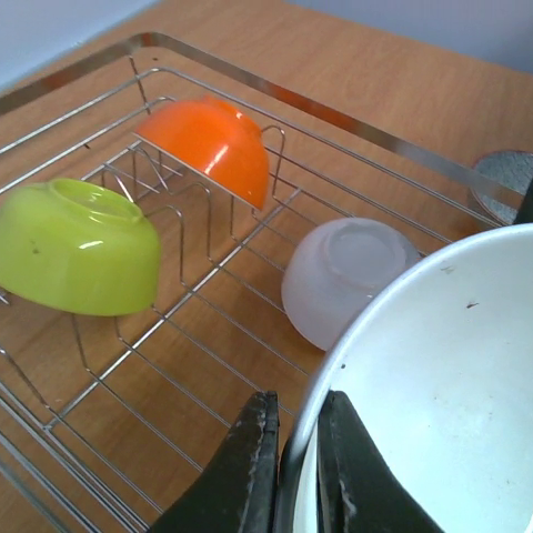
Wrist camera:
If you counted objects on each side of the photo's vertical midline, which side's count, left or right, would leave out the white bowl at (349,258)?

left

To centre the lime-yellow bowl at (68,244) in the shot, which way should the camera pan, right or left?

left

